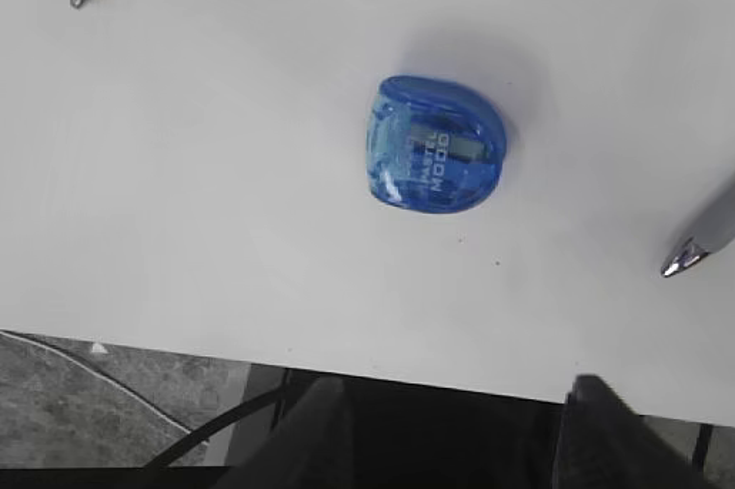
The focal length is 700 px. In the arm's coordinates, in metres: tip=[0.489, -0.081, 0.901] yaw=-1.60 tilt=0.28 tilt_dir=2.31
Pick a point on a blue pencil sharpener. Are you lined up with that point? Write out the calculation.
Blue pencil sharpener: at (436, 134)
Going straight down, the gripper lands at: (520, 125)
Error right in the picture ≈ -0.022 m
Error up in the picture ≈ 0.003 m
Picture right, in the arm's axes = (cos(yaw), sin(yaw)) = (cos(-1.60), sin(-1.60)) = (-0.029, -1.000)
Picture up, in the arm's axes = (-sin(yaw), cos(yaw)) = (1.000, -0.029)
Move = error right × picture right + error up × picture up = -0.022 × (-0.029, -1.000) + 0.003 × (1.000, -0.029) = (0.004, 0.022) m
Target = tip + move = (0.489, -0.081) + (0.004, 0.022) = (0.493, -0.059) m
Distance to move = √(0.004² + 0.022²) = 0.022 m
Lined up (within 0.02 m)? 0.022 ≥ 0.02, so no
